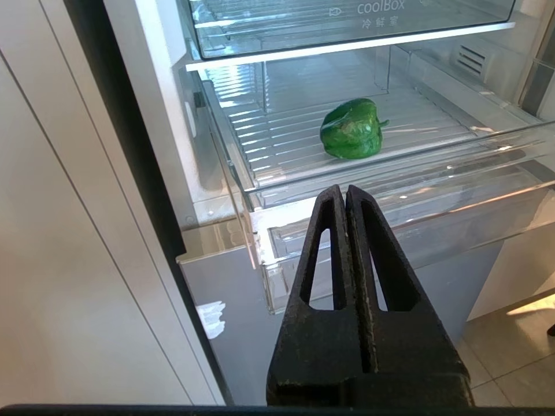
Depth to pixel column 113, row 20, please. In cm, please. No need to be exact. 37 centimeters
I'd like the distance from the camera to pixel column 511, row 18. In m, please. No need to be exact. 0.50 meters
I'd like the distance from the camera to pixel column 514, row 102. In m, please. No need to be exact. 0.50 meters
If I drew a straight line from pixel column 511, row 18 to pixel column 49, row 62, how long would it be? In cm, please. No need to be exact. 58 centimeters
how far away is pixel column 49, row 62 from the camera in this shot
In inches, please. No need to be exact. 15 inches
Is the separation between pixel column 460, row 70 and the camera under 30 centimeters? no
